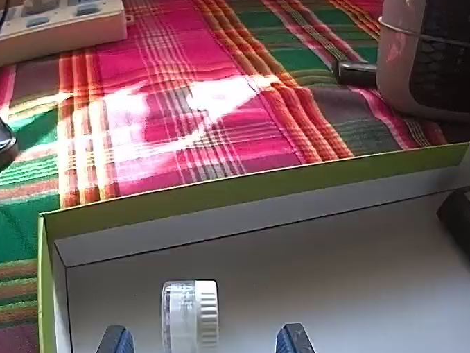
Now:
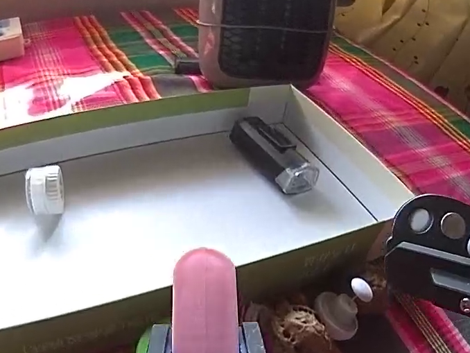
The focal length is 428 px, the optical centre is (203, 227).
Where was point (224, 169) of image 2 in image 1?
[433, 267]
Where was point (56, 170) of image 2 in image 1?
[210, 291]
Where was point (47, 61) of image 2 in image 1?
[160, 49]
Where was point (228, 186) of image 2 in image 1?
[441, 299]
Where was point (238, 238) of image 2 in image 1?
out of view
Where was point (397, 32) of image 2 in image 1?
out of view
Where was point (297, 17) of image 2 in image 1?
out of view
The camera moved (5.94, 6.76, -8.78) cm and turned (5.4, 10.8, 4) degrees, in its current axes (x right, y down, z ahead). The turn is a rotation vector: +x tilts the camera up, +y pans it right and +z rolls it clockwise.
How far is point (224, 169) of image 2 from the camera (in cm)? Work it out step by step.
Match in image 1: (433, 267)
Lens distortion: too large to triangulate
Depth by eye ≈ 27.9 cm
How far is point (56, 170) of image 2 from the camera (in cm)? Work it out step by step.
Match in image 1: (210, 291)
Lens distortion: too large to triangulate
Depth by eye ≈ 22.3 cm
